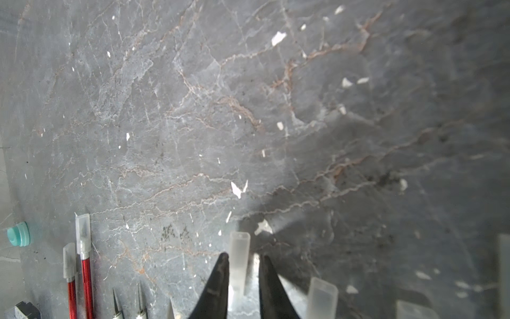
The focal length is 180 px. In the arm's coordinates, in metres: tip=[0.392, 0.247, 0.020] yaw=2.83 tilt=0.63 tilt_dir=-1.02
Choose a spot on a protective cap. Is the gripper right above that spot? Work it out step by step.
Protective cap: at (239, 248)
Where the gripper would land: (254, 253)
Offset right in the image ≈ -0.009 m
Offset up in the image ≈ 0.000 m
Image right, in the arm's axes = (cos(yaw), sin(yaw)) = (cos(2.83), sin(2.83)) = (-0.952, 0.307)
Image up, in the arm's axes = (-sin(yaw), cos(yaw)) = (-0.307, -0.952)
Move = offset right · image right + offset up · image up = -0.009 · (-0.952, 0.307) + 0.000 · (-0.307, -0.952) = (0.009, -0.003) m
Target = tip + move = (0.392, 0.247) + (0.009, -0.003) = (0.401, 0.244) m
Distance to move = √(0.009² + (-0.003)²) = 0.009 m
Lined up (within 0.02 m)? 0.009 < 0.02, so yes
